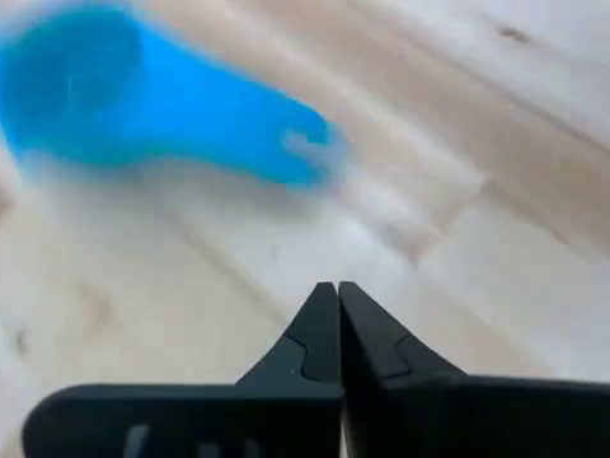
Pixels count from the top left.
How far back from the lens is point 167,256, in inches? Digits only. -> 6
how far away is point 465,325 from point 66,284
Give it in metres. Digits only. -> 0.16
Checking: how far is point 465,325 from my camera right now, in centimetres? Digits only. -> 14
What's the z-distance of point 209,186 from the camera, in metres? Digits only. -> 0.17
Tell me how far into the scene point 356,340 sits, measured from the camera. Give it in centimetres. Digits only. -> 8
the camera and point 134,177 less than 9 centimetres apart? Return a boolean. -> false
